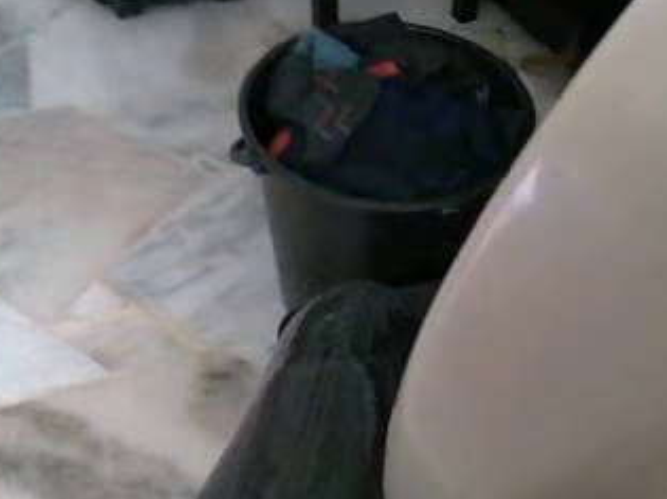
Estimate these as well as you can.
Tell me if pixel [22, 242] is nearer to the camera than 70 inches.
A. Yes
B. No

A.

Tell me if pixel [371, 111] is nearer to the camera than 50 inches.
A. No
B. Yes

B.

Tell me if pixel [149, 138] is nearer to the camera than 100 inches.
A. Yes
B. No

A.

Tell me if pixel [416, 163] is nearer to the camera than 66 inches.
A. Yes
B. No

A.

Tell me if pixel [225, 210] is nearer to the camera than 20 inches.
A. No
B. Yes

A.

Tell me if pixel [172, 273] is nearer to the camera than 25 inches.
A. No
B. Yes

A.

